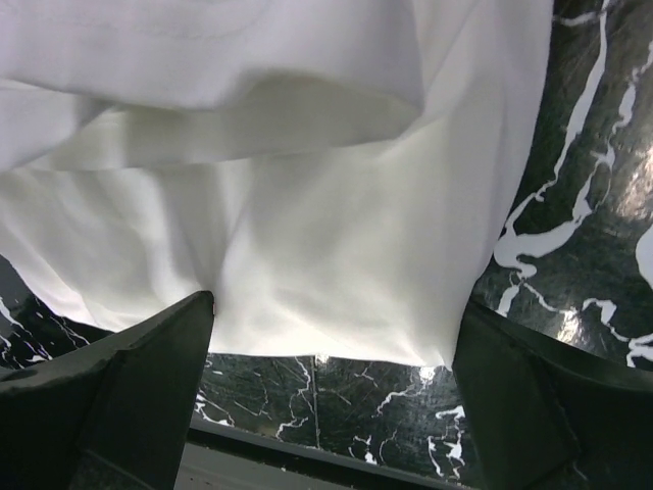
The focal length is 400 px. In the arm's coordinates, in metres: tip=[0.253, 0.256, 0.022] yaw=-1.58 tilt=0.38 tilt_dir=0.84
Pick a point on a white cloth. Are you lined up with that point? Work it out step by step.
White cloth: pixel (309, 160)
Where the gripper would land: (325, 301)
Error right in the image ≈ -0.005 m
Error up in the image ≈ 0.055 m
Image right, in the arm's axes = (cos(yaw), sin(yaw)) = (cos(-1.58), sin(-1.58)) = (-0.009, -1.000)
Image up, in the arm's axes = (-sin(yaw), cos(yaw)) = (1.000, -0.009)
Move = error right × image right + error up × image up = -0.005 × (-0.009, -1.000) + 0.055 × (1.000, -0.009) = (0.055, 0.005) m
Goal = tip + move = (0.253, 0.256) + (0.055, 0.005) = (0.308, 0.261) m
Length of the move = √(0.055² + 0.005²) = 0.055 m
Lined up (within 0.02 m)? 0.055 ≥ 0.02, so no
